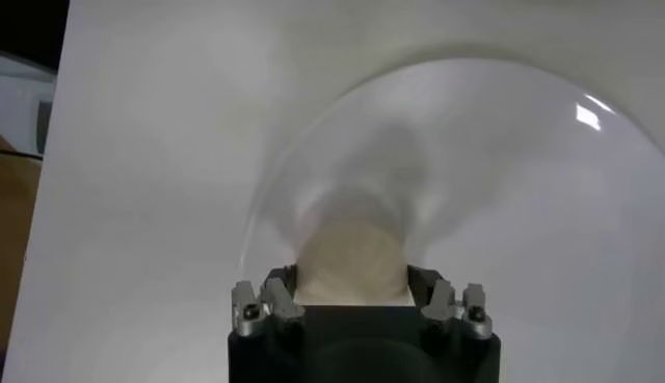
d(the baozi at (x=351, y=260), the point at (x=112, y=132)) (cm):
20.8
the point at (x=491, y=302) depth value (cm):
25.0
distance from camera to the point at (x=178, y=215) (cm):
26.2
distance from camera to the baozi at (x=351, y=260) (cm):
23.4
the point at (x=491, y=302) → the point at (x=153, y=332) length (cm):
25.5
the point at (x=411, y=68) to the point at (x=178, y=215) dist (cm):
20.2
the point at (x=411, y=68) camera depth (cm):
23.5
